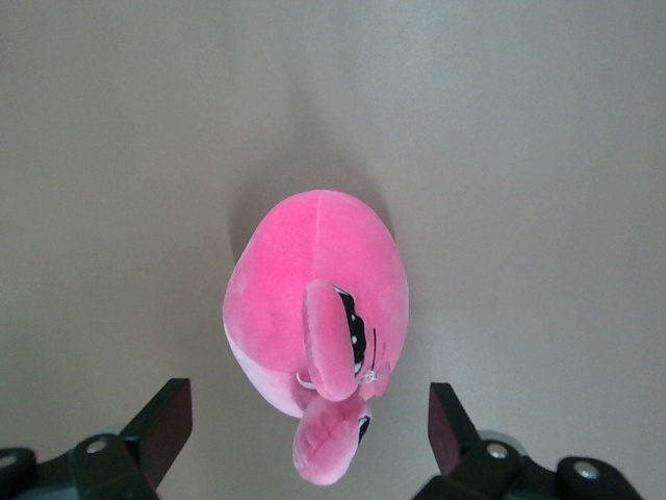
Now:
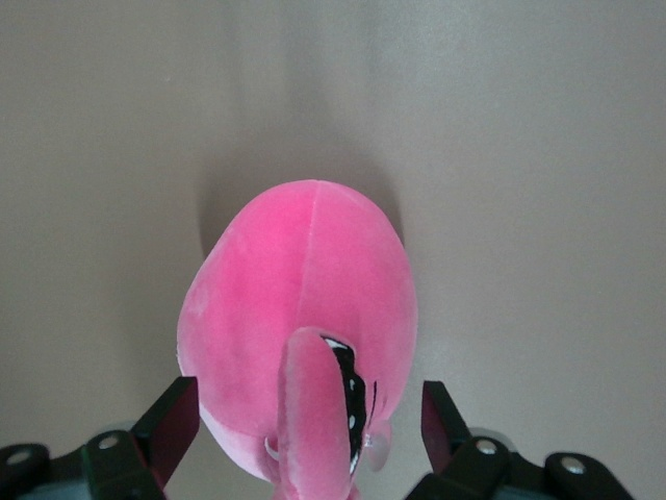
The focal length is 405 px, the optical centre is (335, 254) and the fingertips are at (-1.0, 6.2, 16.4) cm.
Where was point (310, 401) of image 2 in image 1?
[323, 315]
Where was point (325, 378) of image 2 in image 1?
[332, 303]
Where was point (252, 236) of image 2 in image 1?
[274, 233]
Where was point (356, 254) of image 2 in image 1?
[352, 238]
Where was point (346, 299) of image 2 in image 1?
[347, 268]
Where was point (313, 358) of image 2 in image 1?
[324, 293]
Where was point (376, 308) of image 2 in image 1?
[370, 274]
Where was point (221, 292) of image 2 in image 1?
[255, 273]
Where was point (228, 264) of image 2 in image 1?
[259, 253]
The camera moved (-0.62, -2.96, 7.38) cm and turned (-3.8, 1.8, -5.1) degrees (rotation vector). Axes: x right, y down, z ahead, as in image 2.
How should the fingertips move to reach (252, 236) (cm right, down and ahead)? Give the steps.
Same point in image 1: (274, 233)
Lens distortion: small
With the camera's turn undone = (274, 233) rotated by (3.8, -1.8, 5.1) degrees = (264, 200)
Disparity in y = 200 - 236 = -36 px
Pixels from centre = 200 - 254 = -54 px
Depth = (focal length * move down - pixels from centre * move ahead) / disparity = (405 * (-2.96) - (-54) * 7.38) / (-36) = (-1198.8 - (-398.52)) / (-36) = -800.28 / (-36) = 22.2 cm
Right of the camera = (x - centre x) * depth / focal length = (252 - 335) * 22.2 / 405 = -4.5 cm
Down from the camera = (y - centre y) * depth / focal length = (236 - 254) * 22.2 / 405 = -1.0 cm
Offset = (right, down, depth) - fingertips = (-4.5, -1.0, 22.2) - (-1.0, 6.2, 16.4) = (-3.5, -7.2, 5.8) cm
Is that point where the fingertips would close? no
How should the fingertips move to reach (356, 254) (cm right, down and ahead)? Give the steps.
Same point in image 1: (352, 238)
Lens distortion: small
With the camera's turn undone = (352, 238) rotated by (3.8, -1.8, 5.1) degrees = (342, 212)
Disparity in y = 212 - 254 = -42 px
Pixels from centre = 212 - 254 = -42 px
Depth = (focal length * move down - pixels from centre * move ahead) / disparity = (405 * (-2.96) - (-42) * 7.38) / (-42) = (-1198.8 - (-309.96)) / (-42) = -888.84 / (-42) = 21.2 cm
Right of the camera = (x - centre x) * depth / focal length = (356 - 335) * 21.2 / 405 = 1.1 cm
Down from the camera = (y - centre y) * depth / focal length = (254 - 254) * 21.2 / 405 = 0.0 cm
Offset = (right, down, depth) - fingertips = (1.1, 0.0, 21.2) - (-1.0, 6.2, 16.4) = (2.1, -6.2, 4.8) cm
Is that point where the fingertips would close? no
